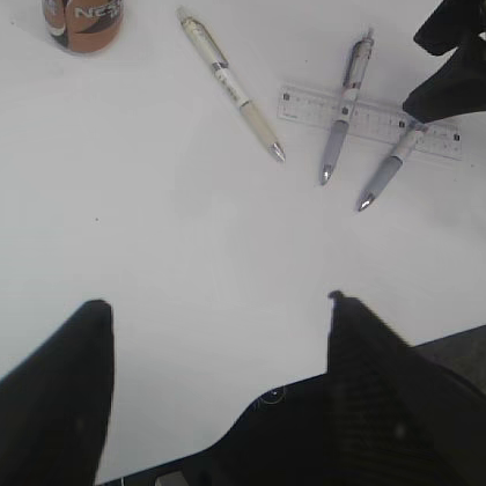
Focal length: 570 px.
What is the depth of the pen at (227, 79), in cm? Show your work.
Real size: about 15.1 cm
Edges: (180, 7), (282, 161)
Size in the image = sqrt((282 - 180)^2 + (161 - 7)^2) = 185 px
Distance = focal length * real size / size in the image = 570 * 15.1 / 185 = 46.5 cm
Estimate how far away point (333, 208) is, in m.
0.45
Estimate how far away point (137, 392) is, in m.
0.39
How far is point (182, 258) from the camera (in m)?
0.42
